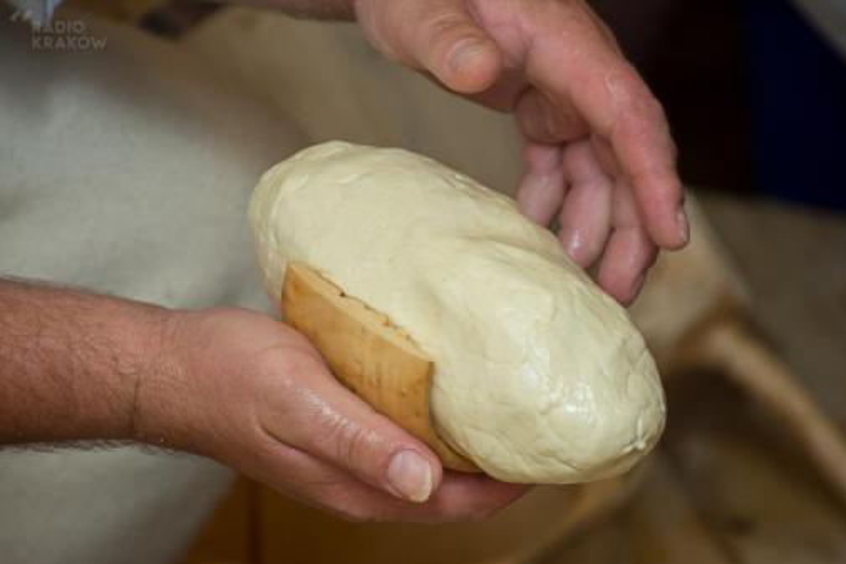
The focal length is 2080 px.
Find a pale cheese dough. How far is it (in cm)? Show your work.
Position in the image: (471, 307)
Endpoints: (290, 159), (645, 451)
Apparent size = sqrt((645 - 290)^2 + (451 - 159)^2) = 460 px
Real size: about 18.2 cm
Distance = focal length * real size / apparent size = 2080 * 18.2 / 460 = 82.3 cm
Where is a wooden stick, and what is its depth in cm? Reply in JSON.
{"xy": [828, 451], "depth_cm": 132.5}
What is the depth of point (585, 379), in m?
0.80
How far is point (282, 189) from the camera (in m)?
0.88
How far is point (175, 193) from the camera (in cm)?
103.2
